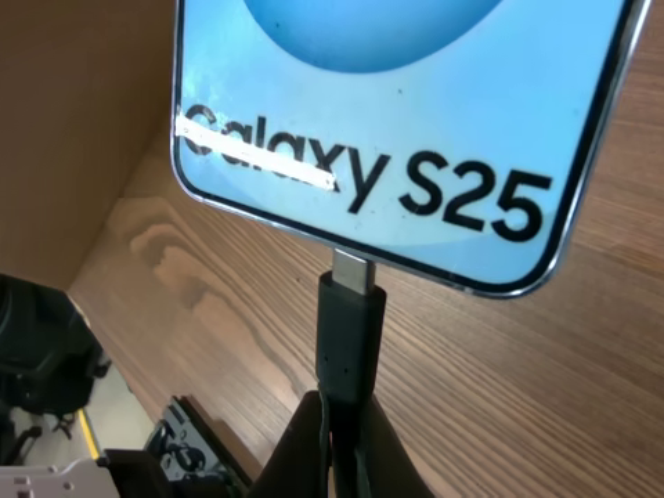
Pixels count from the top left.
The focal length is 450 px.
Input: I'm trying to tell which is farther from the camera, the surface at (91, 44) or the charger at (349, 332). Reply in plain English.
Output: Of the two, the surface at (91, 44) and the charger at (349, 332), the farther is the surface at (91, 44).
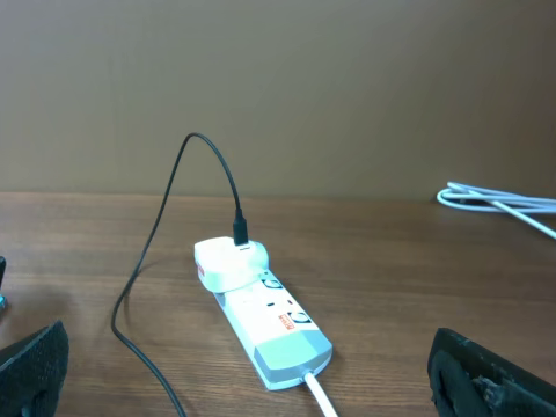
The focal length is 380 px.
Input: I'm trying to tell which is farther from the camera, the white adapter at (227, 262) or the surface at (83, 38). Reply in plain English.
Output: Of the two, the white adapter at (227, 262) and the surface at (83, 38), the farther is the surface at (83, 38).
